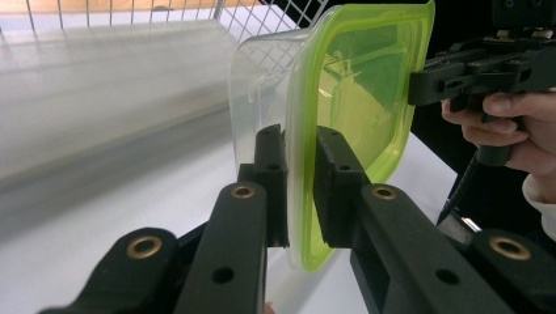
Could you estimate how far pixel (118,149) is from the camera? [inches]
10.4 inches
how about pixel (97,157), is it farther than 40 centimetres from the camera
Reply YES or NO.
NO
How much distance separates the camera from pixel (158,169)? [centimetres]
27.3 centimetres
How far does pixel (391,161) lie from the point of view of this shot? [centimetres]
21.7 centimetres
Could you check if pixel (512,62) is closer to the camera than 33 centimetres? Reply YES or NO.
YES
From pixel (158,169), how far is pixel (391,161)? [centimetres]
21.0 centimetres
